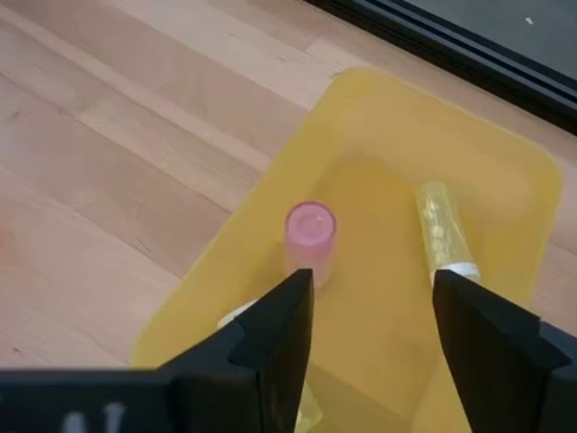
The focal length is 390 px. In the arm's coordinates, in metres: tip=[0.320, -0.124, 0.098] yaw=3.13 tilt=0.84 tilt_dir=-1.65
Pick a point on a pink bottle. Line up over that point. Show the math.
Pink bottle: pixel (310, 229)
Where the gripper would land: (346, 347)
Gap right in the picture ≈ -0.020 m
Gap up in the picture ≈ 0.040 m
Picture right, in the arm's axes = (cos(yaw), sin(yaw)) = (cos(3.13), sin(3.13)) = (-1.000, 0.012)
Picture up, in the arm's axes = (-sin(yaw), cos(yaw)) = (-0.012, -1.000)
Move = gap right × picture right + gap up × picture up = -0.020 × (-1.000, 0.012) + 0.040 × (-0.012, -1.000) = (0.020, -0.040) m
New position = tip + move = (0.320, -0.124) + (0.020, -0.040) = (0.340, -0.164) m
Length of the move = √(0.020² + (-0.040)²) = 0.045 m
Lined up before the move (within 0.02 m)? 0.045 ≥ 0.02, so no
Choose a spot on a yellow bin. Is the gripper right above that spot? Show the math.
Yellow bin: pixel (522, 194)
Where the gripper would land: (346, 347)
Gap right in the picture ≈ 0.116 m
Gap up in the picture ≈ 0.097 m
Picture right, in the arm's axes = (cos(yaw), sin(yaw)) = (cos(3.13), sin(3.13)) = (-1.000, 0.012)
Picture up, in the arm's axes = (-sin(yaw), cos(yaw)) = (-0.012, -1.000)
Move = gap right × picture right + gap up × picture up = 0.116 × (-1.000, 0.012) + 0.097 × (-0.012, -1.000) = (-0.117, -0.096) m
New position = tip + move = (0.320, -0.124) + (-0.117, -0.096) = (0.203, -0.220) m
Length of the move = √((-0.117)² + (-0.096)²) = 0.151 m
Lined up (within 0.02 m)? 0.151 ≥ 0.02, so no
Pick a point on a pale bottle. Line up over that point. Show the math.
Pale bottle: pixel (445, 231)
Where the gripper would land: (346, 347)
Gap right in the picture ≈ 0.058 m
Gap up in the picture ≈ 0.065 m
Picture right, in the arm's axes = (cos(yaw), sin(yaw)) = (cos(3.13), sin(3.13)) = (-1.000, 0.012)
Picture up, in the arm's axes = (-sin(yaw), cos(yaw)) = (-0.012, -1.000)
Move = gap right × picture right + gap up × picture up = 0.058 × (-1.000, 0.012) + 0.065 × (-0.012, -1.000) = (-0.059, -0.064) m
New position = tip + move = (0.320, -0.124) + (-0.059, -0.064) = (0.261, -0.188) m
Length of the move = √((-0.059)² + (-0.064)²) = 0.087 m
Lined up before the move (within 0.02 m)? 0.087 ≥ 0.02, so no
